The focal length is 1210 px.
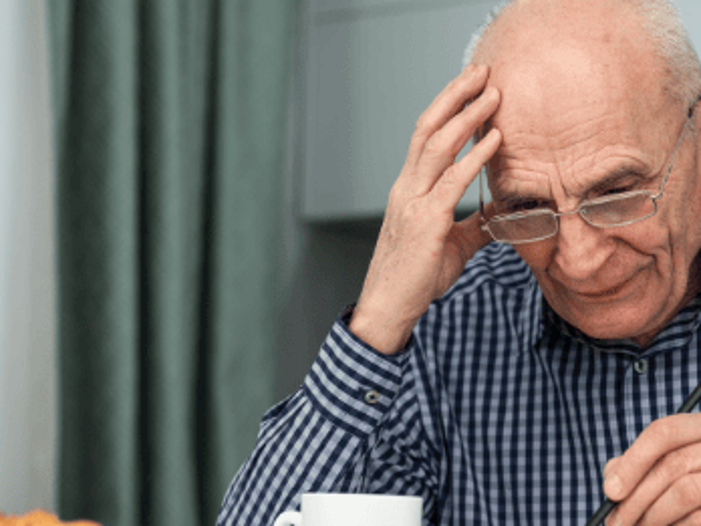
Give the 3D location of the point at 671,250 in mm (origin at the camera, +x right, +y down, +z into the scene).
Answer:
(315, -12, 1182)

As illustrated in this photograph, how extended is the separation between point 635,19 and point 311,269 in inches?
64.5

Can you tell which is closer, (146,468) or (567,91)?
(567,91)

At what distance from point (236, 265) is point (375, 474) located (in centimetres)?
112

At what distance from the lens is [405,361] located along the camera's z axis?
126cm

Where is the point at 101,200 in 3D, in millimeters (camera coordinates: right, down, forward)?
(-414, -104, 2035)

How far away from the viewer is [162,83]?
85.6 inches

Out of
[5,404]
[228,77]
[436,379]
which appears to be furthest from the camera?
[228,77]

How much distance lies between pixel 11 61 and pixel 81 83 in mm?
164

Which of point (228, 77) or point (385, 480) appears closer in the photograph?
point (385, 480)

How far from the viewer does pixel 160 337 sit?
7.02ft

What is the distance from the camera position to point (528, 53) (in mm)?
1156

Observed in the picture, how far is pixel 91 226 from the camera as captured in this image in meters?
2.04

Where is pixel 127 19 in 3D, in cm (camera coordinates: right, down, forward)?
(-38, -41, 207)

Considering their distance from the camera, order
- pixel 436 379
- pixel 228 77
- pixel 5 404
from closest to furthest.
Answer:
pixel 436 379 < pixel 5 404 < pixel 228 77

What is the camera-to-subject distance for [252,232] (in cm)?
240

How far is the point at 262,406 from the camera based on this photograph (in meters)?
2.35

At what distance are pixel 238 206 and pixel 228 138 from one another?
0.44 ft

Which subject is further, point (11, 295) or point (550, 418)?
point (11, 295)

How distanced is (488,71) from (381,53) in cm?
151

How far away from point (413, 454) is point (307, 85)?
158 centimetres

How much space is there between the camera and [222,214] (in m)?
2.37

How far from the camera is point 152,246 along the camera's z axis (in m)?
2.16
